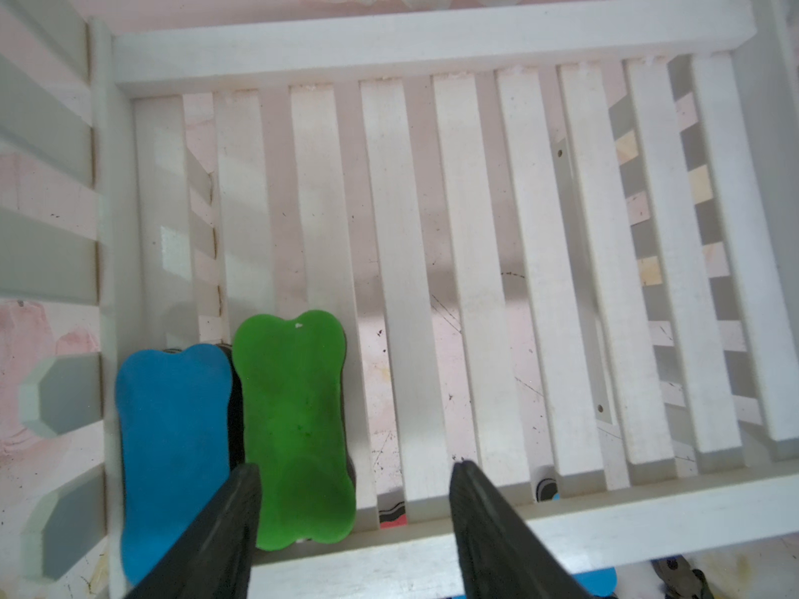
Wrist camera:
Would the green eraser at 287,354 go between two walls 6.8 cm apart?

Yes.

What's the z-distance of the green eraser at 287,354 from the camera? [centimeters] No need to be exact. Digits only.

11

